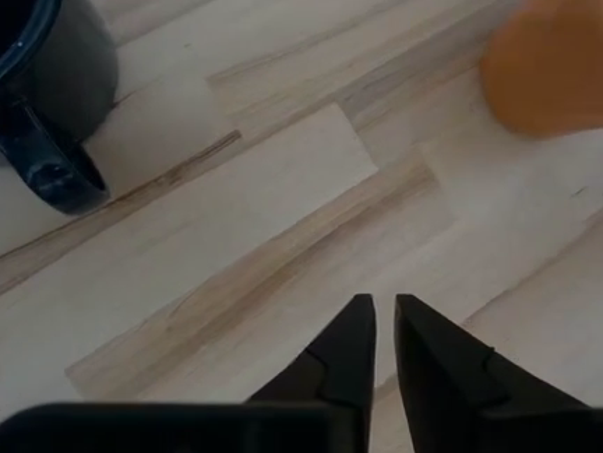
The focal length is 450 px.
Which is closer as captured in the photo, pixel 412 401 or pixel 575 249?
pixel 412 401

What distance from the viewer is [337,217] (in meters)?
0.232

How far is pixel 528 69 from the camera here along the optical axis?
20.2 centimetres

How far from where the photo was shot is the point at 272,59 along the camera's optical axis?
0.764ft

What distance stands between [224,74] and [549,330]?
0.225m

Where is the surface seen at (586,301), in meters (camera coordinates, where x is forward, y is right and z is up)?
(0.249, 0.168, -0.044)

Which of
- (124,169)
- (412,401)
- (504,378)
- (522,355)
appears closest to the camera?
(504,378)

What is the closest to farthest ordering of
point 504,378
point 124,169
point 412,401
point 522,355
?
point 504,378, point 412,401, point 124,169, point 522,355

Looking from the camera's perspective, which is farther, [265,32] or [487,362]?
[265,32]

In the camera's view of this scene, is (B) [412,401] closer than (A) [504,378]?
No

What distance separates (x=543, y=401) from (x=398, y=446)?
0.198 metres

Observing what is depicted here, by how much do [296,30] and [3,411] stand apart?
22.4 centimetres

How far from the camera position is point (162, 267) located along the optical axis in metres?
0.219

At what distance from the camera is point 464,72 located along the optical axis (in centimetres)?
24.7

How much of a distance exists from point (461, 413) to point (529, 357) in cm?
21.7

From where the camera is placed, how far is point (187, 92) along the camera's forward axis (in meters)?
0.226

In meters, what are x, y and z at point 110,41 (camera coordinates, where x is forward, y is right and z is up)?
(0.217, -0.087, 0.085)

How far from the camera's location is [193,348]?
219 millimetres

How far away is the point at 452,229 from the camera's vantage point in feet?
0.788

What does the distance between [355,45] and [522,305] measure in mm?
170

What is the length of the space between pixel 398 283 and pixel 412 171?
6.0 centimetres

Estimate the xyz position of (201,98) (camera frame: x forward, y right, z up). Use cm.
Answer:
(22.7, -4.8, 6.2)

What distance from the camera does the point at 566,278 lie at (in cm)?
24.8
